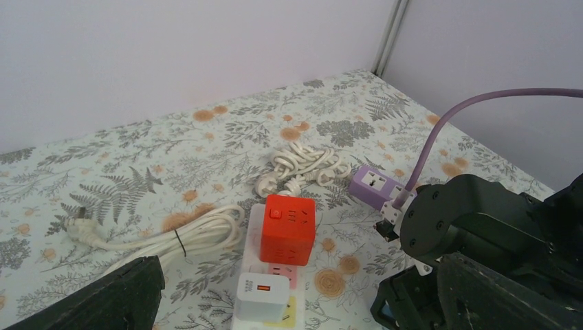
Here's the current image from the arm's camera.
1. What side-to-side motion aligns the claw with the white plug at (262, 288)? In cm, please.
3.3 to the left
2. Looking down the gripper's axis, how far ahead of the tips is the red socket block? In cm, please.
19.2
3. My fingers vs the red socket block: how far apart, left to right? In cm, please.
0.9 to the left
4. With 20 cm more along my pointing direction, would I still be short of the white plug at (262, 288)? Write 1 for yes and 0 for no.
0
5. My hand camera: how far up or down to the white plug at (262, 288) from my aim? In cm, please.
16.0 down
